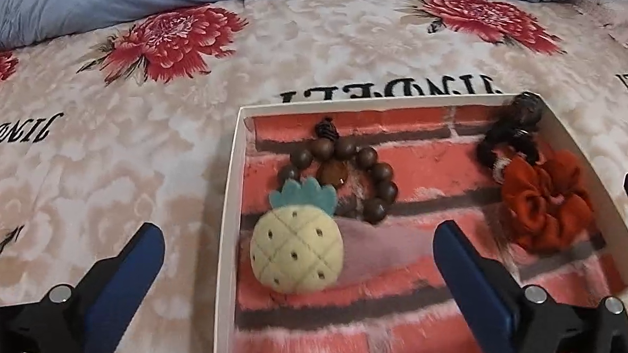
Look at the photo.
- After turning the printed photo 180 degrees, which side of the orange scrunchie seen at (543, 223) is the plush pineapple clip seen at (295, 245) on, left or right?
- Right.
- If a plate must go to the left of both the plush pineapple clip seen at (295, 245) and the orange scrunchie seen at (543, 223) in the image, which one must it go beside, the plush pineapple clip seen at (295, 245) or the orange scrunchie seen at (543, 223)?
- The plush pineapple clip.
